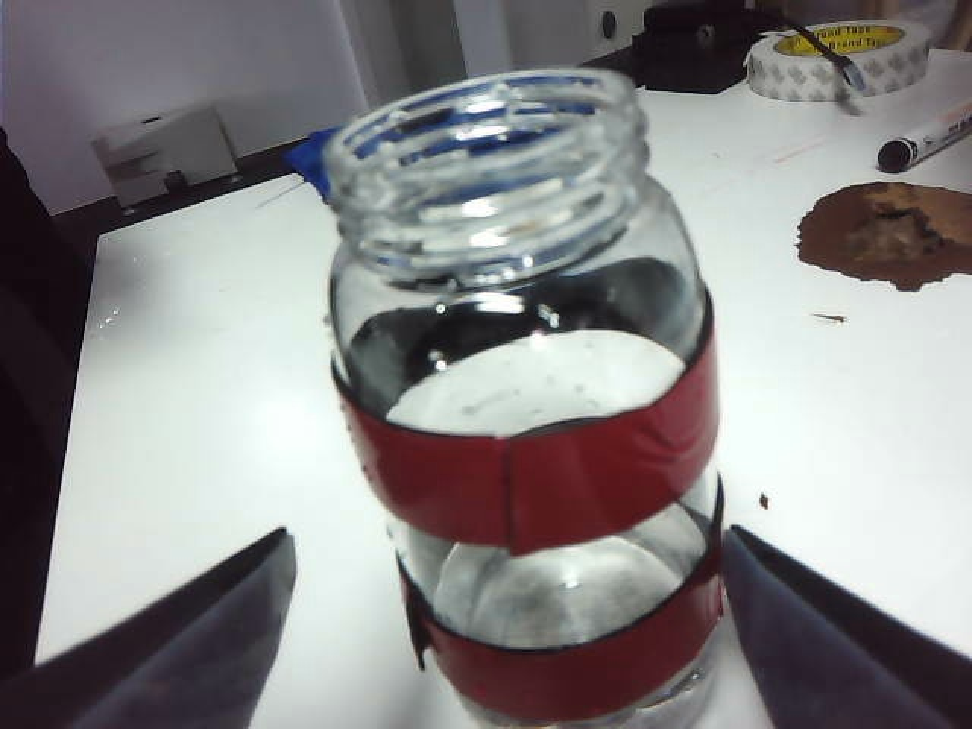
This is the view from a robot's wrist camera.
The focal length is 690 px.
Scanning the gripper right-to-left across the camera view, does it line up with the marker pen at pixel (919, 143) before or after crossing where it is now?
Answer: Before
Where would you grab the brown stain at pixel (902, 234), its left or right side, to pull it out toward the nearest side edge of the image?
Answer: Right
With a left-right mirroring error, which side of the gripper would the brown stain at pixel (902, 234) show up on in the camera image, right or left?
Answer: Left
